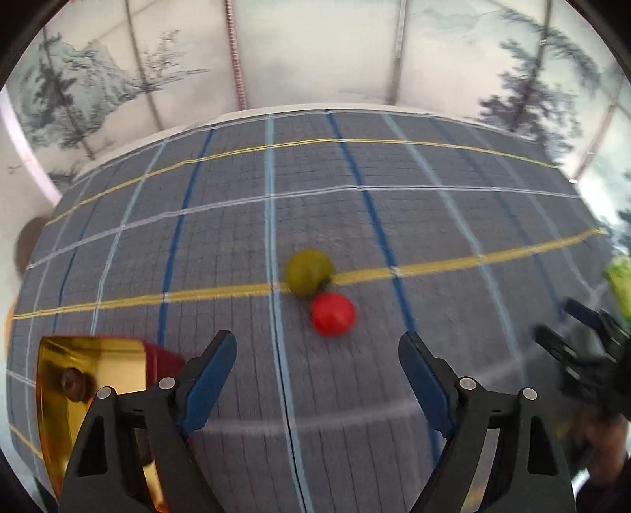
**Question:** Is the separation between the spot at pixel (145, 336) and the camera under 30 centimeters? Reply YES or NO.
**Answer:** YES

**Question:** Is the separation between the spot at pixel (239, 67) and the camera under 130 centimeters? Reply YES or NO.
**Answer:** YES

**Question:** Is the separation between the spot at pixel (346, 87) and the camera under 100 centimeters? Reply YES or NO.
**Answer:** YES

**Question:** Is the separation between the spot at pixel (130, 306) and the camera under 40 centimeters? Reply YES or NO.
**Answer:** YES

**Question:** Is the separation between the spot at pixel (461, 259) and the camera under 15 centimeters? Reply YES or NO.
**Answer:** NO

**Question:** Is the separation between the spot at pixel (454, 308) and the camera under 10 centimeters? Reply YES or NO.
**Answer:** NO

